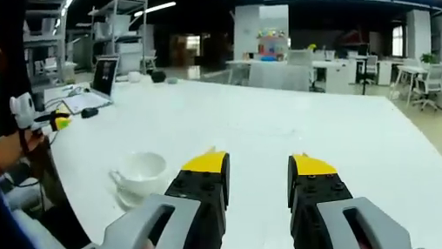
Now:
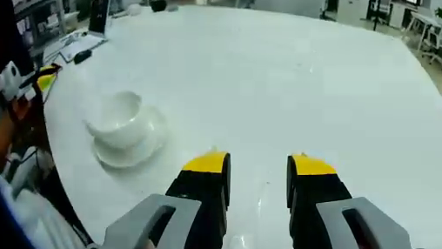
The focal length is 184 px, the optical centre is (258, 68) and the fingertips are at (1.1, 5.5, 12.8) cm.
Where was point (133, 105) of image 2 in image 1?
[157, 164]
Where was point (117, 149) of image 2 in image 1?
[141, 197]
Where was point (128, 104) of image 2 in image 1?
[151, 162]
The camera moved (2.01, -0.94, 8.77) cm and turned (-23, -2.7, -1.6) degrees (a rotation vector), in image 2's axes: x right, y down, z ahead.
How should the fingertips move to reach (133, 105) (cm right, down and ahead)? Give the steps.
Same point in image 1: (157, 164)
Lens distortion: noticeable, but triangulation still works here
Corrected for the turn = (157, 164) rotated by (23, 2.7, 1.6) degrees = (177, 79)
Shift in x = 177 − 133 = 44 px
Pixels from centre = 177 − 258 = -81 px
Depth = (focal length × move right − pixels from centre × move ahead) ÷ shift = (184 × 2.01 − (-81) × 8.77) ÷ 44 = (369.84 − (-710.37)) ÷ 44 = 1080.21 ÷ 44 = 24.6 cm
Right of the camera ≈ -20.3 cm
Down from the camera ≈ 6.1 cm
From the fingertips = (right, down, depth) − fingertips = (-20.3, 6.1, 24.6) − (1.1, 5.5, 12.8) = (-21.4, 0.6, 11.8) cm
Between the fingers? no
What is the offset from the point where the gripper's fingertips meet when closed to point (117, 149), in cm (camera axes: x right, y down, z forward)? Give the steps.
Same point in image 1: (141, 197)
Lens distortion: too large to triangulate
Estimated depth ≈ 20.1 cm
Right of the camera ≈ -21.6 cm
Down from the camera ≈ 12.4 cm
From the fingertips = (right, down, depth) − fingertips = (-21.6, 12.4, 20.1) − (1.1, 5.5, 12.8) = (-22.7, 6.9, 7.3) cm
Between the fingers? no
